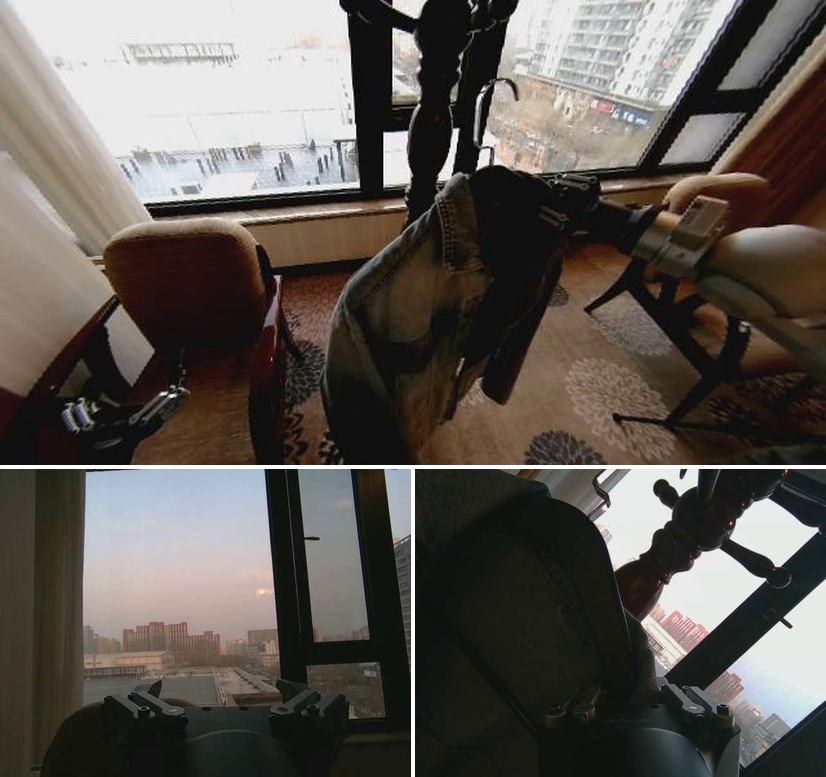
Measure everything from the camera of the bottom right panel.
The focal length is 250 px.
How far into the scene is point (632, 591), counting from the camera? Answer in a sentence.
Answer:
The distance between the lens and point (632, 591) is 13.6 inches.
